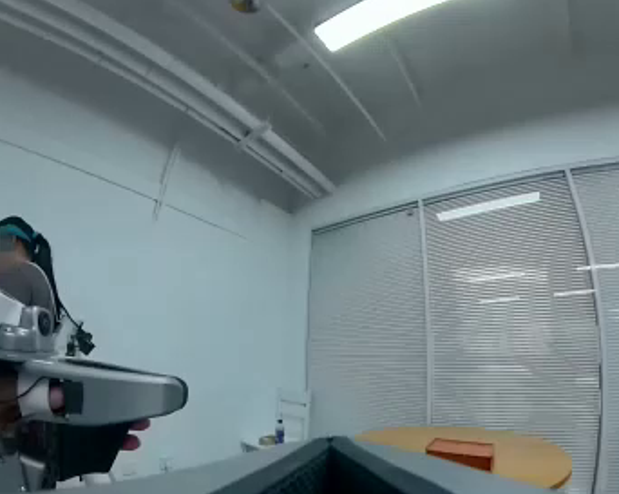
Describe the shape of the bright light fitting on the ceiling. long and rectangular
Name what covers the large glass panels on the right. horizontal blinds
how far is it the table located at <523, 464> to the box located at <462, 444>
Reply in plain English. Close to 0.26 m.
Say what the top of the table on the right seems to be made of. It seems to be made of wood.
